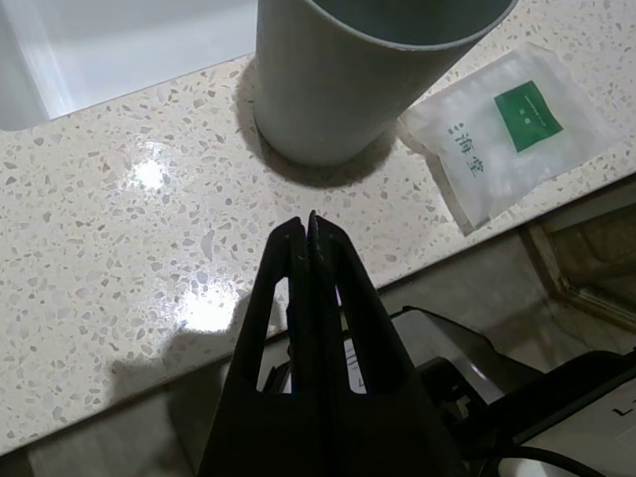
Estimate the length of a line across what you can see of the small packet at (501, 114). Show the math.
Actual span: about 6.3 cm
Edges: (476, 71), (540, 181)
Span in the image = sqrt((540 - 476)^2 + (181 - 71)^2) = 127 px
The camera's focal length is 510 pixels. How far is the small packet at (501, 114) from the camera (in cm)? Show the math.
Depth = focal length * actual span / span in the image = 510 * 6.3 / 127 = 25.3 cm
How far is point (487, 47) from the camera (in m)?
0.273
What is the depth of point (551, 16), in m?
0.283
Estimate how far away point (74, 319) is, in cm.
21.6
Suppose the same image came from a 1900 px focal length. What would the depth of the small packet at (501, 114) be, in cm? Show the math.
Depth = focal length * actual span / span in the image = 1900 * 6.3 / 127 = 94.3 cm
